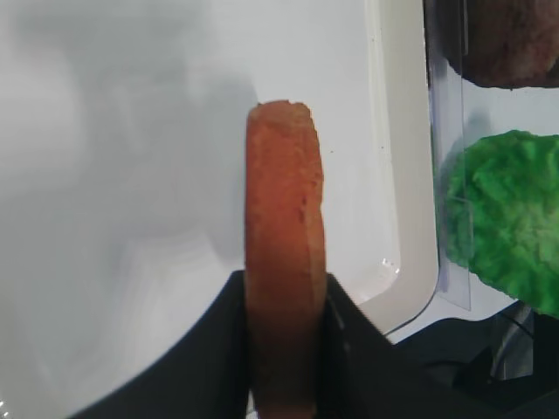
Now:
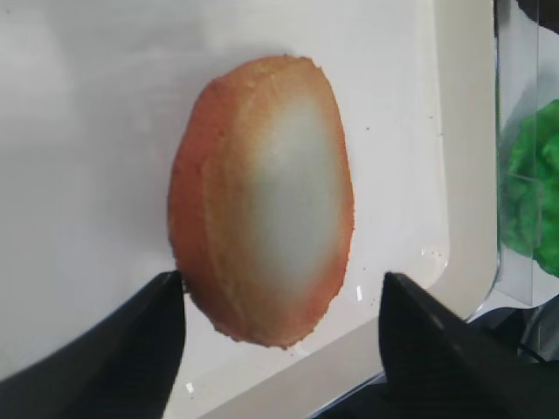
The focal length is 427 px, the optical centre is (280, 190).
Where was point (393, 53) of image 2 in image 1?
[351, 95]
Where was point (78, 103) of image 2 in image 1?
[106, 120]
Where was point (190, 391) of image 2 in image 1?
hidden
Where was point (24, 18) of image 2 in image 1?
[73, 56]
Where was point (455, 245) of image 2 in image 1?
[405, 256]
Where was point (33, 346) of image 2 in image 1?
[51, 316]
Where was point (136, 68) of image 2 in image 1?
[152, 97]
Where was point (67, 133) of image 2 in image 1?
[96, 142]
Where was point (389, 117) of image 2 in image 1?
[348, 145]
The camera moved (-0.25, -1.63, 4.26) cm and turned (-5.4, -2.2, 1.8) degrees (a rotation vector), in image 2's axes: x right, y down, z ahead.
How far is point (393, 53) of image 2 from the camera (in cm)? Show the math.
Match in image 1: (351, 95)
Lens distortion: small
Corrected for the turn = (351, 95) rotated by (5.4, 2.2, -1.8) degrees = (366, 48)
Disparity in x = 366 - 393 = -27 px
Pixels from centre = 366 - 280 = 86 px
Depth = (focal length * move right - pixels from centre * move ahead) / disparity = (427 * (-0.25) - 86 * 4.26) / (-27) = (-106.75 - 366.36) / (-27) = -473.11 / (-27) = 17.5 cm
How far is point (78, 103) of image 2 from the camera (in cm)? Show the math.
Match in image 1: (106, 120)
Lens distortion: small
Corrected for the turn = (106, 120) rotated by (5.4, 2.2, -1.8) degrees = (119, 85)
Disparity in x = 119 - 78 = 41 px
Pixels from centre = 119 - 280 = -161 px
Depth = (focal length * move right - pixels from centre * move ahead) / disparity = (427 * (-0.25) - (-161) * 4.26) / 41 = (-106.75 - (-685.86)) / 41 = 579.11 / 41 = 14.1 cm
